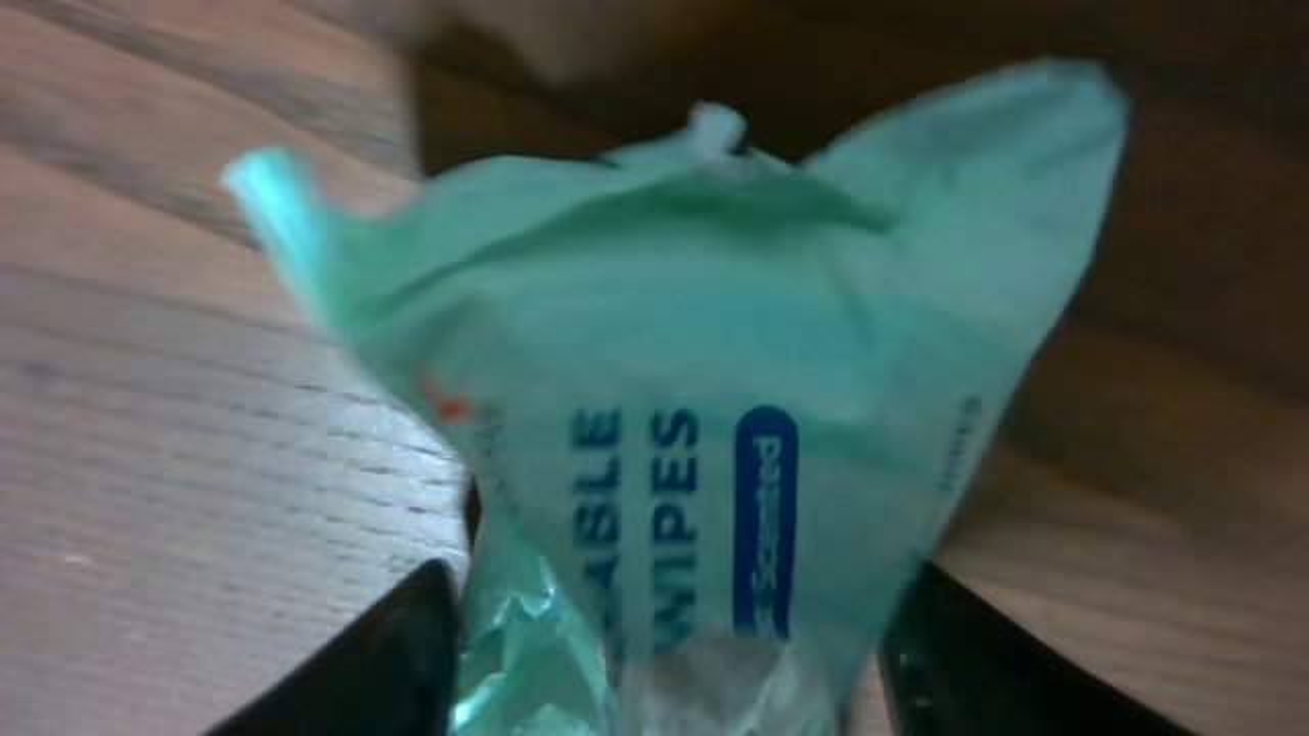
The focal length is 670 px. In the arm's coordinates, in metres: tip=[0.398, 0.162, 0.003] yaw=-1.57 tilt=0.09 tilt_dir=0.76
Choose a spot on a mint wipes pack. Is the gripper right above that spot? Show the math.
Mint wipes pack: at (706, 336)
Spot straight below the gripper: (647, 608)
Offset right in the image ≈ 0.007 m
Offset up in the image ≈ 0.043 m
Image right, in the arm's axes = (cos(yaw), sin(yaw)) = (cos(-1.57), sin(-1.57)) = (0.001, -1.000)
Image up, in the arm's axes = (-sin(yaw), cos(yaw)) = (1.000, 0.001)
Move = offset right × image right + offset up × image up = 0.007 × (0.001, -1.000) + 0.043 × (1.000, 0.001) = (0.043, -0.007) m
Target = tip + move = (0.398, 0.162) + (0.043, -0.007) = (0.441, 0.155) m
Distance to move = √(0.043² + (-0.007)²) = 0.044 m
Lined up (within 0.02 m)? 0.044 ≥ 0.02, so no
